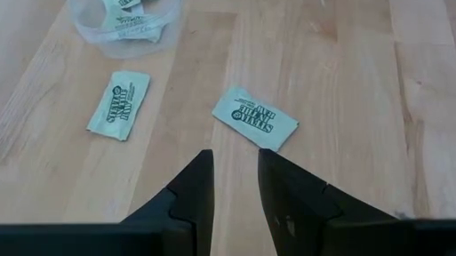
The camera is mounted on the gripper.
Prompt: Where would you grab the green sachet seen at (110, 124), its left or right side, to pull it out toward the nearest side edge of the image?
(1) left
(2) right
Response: (1) left

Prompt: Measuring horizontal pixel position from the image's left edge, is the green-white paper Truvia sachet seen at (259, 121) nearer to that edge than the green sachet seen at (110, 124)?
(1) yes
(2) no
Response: (2) no

